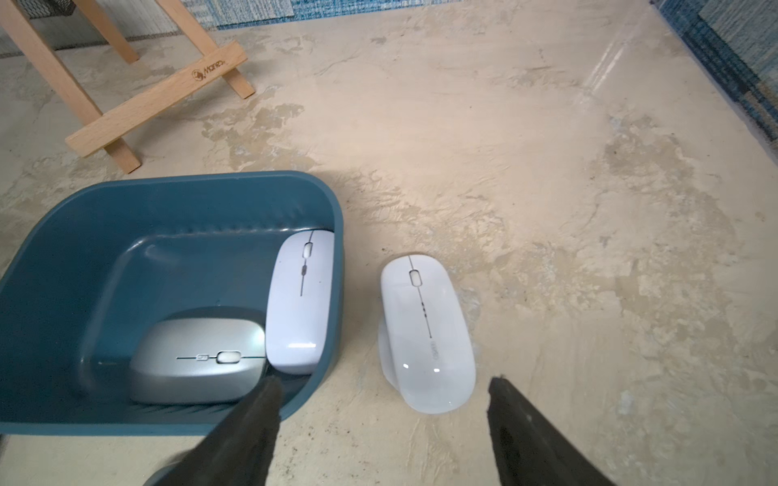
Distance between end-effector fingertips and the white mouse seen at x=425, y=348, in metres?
It measures 0.098 m.
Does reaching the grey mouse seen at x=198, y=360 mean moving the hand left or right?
It's left for the grey mouse seen at x=198, y=360.
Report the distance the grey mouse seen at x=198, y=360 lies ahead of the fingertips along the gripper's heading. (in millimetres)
It's 78 mm.
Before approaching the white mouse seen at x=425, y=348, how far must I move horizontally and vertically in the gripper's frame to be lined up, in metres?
Shift 0.027 m to the right and 0.058 m down.
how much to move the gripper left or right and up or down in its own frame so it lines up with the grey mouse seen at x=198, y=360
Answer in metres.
In the tool frame, pointing the fingers straight at the grey mouse seen at x=198, y=360 calls for a shift of 0.137 m to the left and 0.074 m down.
